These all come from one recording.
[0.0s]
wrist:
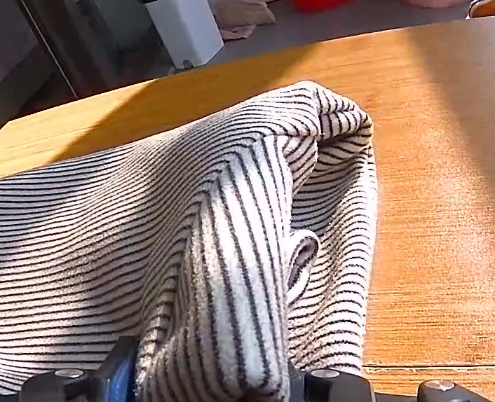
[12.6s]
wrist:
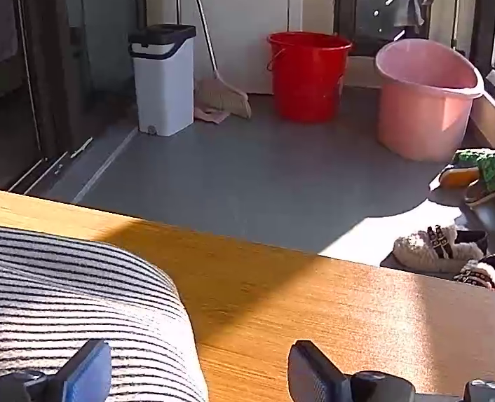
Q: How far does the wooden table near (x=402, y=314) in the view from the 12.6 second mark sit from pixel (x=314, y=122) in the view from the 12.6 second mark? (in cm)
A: 179.9cm
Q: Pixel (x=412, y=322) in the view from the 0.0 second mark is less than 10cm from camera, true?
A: no
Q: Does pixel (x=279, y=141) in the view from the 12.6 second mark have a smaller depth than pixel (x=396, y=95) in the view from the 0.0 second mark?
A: no
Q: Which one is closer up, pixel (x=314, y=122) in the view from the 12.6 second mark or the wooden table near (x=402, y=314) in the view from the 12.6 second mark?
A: the wooden table near (x=402, y=314) in the view from the 12.6 second mark
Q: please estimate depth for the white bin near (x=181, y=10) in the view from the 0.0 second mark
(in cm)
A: 179.0cm
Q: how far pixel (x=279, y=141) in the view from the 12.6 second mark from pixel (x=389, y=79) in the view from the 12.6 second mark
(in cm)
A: 46.3cm
